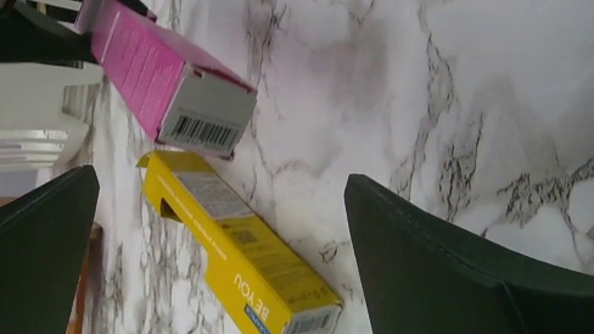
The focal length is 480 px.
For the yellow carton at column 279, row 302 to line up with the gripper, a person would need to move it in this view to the left.
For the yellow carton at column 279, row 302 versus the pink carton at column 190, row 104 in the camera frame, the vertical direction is down.
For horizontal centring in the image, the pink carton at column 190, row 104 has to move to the right.
